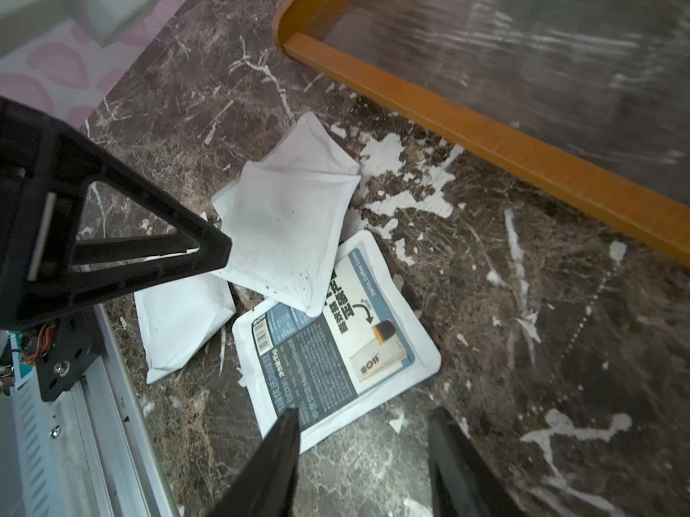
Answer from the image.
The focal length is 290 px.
**Question:** Which of the blue-and-dark block label at pixel (335, 353) or the plain white pillow pouch at pixel (284, 233) has the larger y coordinate if y increases upward in the image? Answer in JSON.
**Answer:** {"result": "the plain white pillow pouch"}

**Question:** If you push the plain white pillow pouch at pixel (284, 233) sideways from its left side, as seen from the camera, does it move away from the gripper or toward the gripper? Answer in JSON.
**Answer:** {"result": "toward the gripper"}

